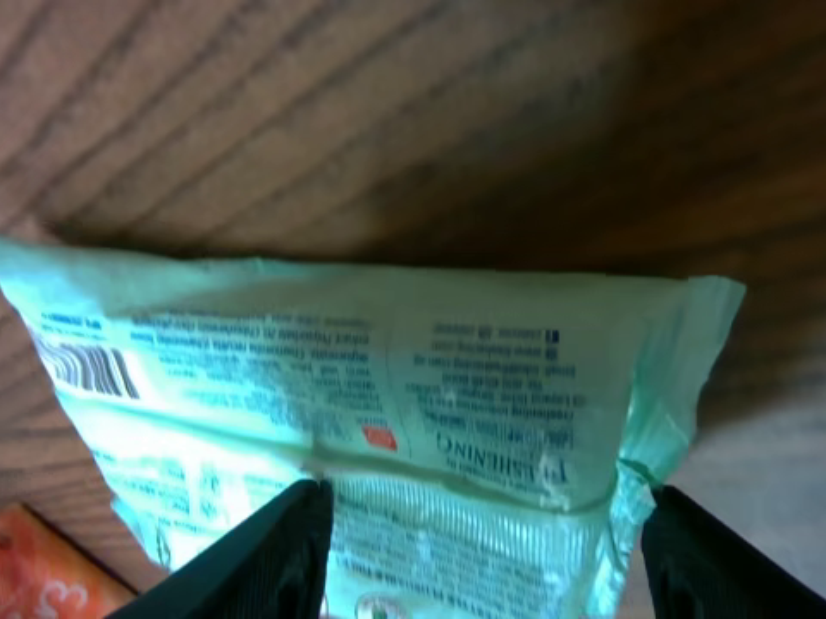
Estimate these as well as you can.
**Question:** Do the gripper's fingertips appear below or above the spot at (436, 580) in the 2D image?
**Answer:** above

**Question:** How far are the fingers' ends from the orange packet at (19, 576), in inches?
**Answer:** 6.8 inches

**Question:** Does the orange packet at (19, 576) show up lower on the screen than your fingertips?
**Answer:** yes

